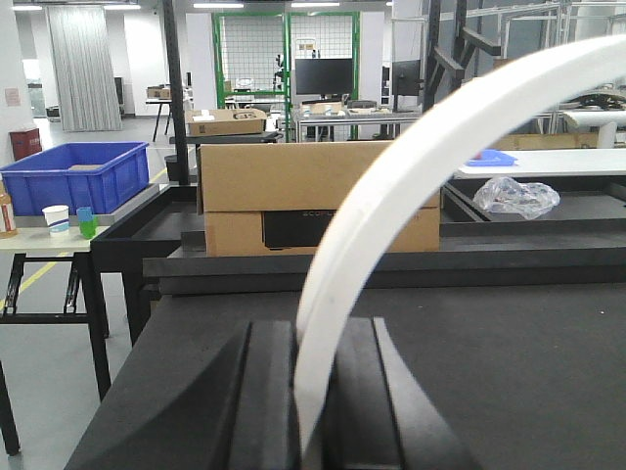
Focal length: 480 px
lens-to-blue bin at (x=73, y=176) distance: 58.1 inches
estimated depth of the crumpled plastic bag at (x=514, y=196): 65.6 inches
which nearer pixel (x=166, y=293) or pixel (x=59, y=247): Pixel (x=166, y=293)
